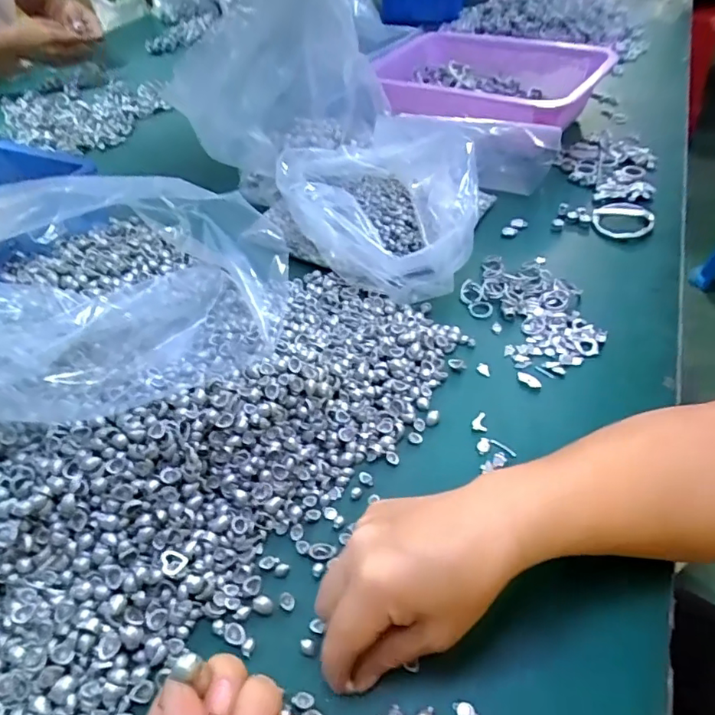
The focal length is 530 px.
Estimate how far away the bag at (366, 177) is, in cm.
52.7
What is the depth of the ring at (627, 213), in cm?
55.6
